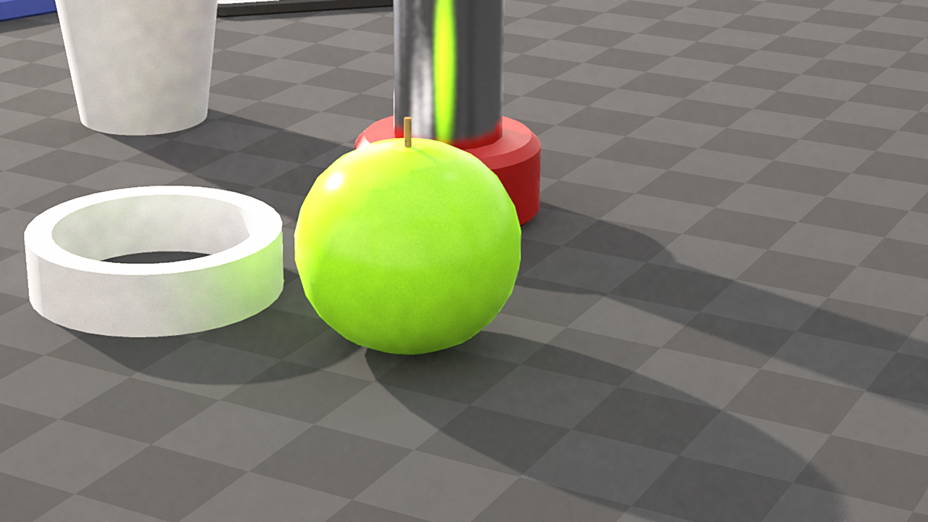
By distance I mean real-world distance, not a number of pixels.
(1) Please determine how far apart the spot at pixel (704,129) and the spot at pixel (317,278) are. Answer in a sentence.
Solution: Going straight from the spot at pixel (704,129) to the spot at pixel (317,278) covers 32.8 centimeters.
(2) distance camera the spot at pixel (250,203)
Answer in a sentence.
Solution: Looking through the camera, the spot at pixel (250,203) is about 72.4 centimeters away.
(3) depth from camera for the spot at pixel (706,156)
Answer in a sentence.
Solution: The z-distance from the camera to the spot at pixel (706,156) is 86.1 centimeters.
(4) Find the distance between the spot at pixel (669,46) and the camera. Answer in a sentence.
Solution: The z-distance from the camera to the spot at pixel (669,46) is 104.5 centimeters.
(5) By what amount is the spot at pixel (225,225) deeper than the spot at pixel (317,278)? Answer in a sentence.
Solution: The extra depth of the spot at pixel (225,225) over the spot at pixel (317,278) is 10.5 centimeters.
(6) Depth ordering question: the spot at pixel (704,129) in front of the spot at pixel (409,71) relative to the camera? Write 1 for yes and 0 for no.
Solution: 0
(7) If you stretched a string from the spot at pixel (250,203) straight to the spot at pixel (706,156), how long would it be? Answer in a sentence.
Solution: From the spot at pixel (250,203) to the spot at pixel (706,156) it is 24.0 centimeters.
